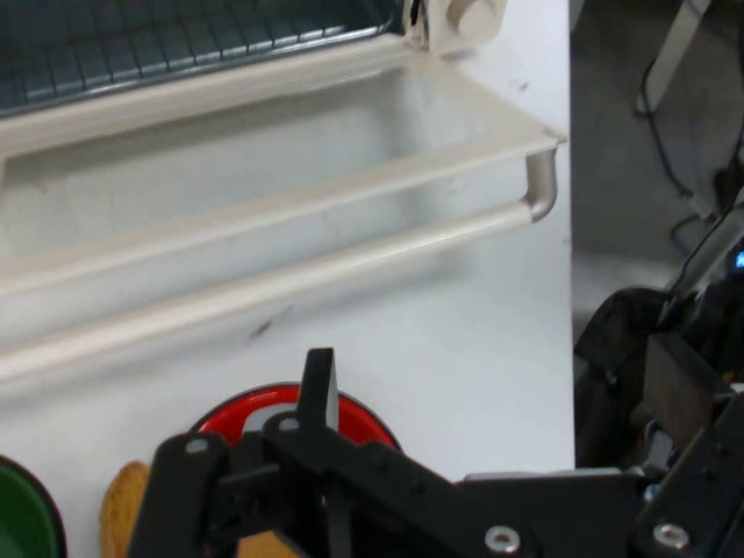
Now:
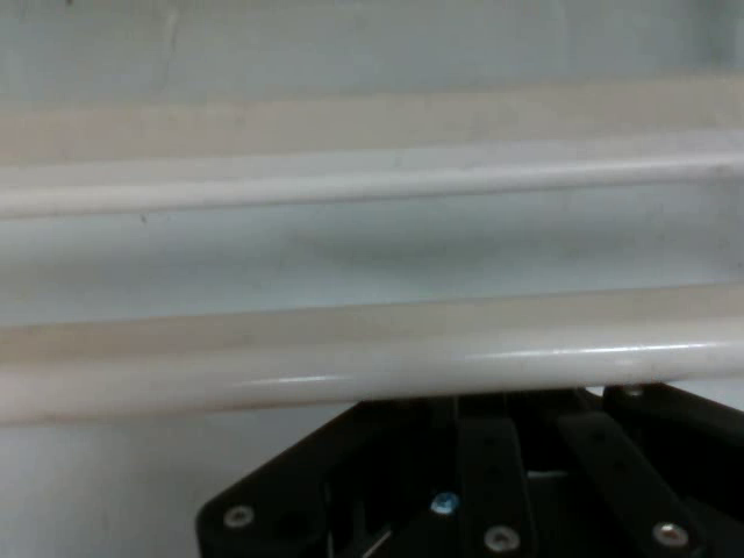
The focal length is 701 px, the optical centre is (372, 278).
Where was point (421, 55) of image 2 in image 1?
[241, 197]
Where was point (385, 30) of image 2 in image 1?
[220, 188]
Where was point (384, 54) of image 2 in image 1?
[222, 200]
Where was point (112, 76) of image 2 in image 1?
[82, 239]
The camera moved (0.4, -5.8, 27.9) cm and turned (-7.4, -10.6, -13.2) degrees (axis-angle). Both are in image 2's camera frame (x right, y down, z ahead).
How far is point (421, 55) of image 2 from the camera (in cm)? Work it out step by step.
Same point in image 1: (241, 197)
Lens distortion: small
Without the rotation = (241, 197) rotated by (7.4, 10.6, 13.2) degrees = (402, 92)
Disparity in y = 92 − 55 = 37 px
Pixels from centre = 92 − 278 = -186 px
Depth = (focal length × move down − pixels from centre × move ahead) / disparity = (701 × (-5.8) − (-186) × 27.9) / 37 = (-4065.8 − (-5189.4)) / 37 = 1123.6 / 37 = 30.4 cm
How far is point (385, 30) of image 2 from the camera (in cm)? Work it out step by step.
Same point in image 1: (220, 188)
Lens distortion: small
Without the rotation = (220, 188) rotated by (7.4, 10.6, 13.2) degrees = (384, 79)
Disparity in y = 79 − 30 = 49 px
Pixels from centre = 79 − 278 = -199 px
Depth = (focal length × move down − pixels from centre × move ahead) / disparity = (701 × (-5.8) − (-199) × 27.9) / 49 = (-4065.8 − (-5552.1)) / 49 = 1486.3 / 49 = 30.3 cm
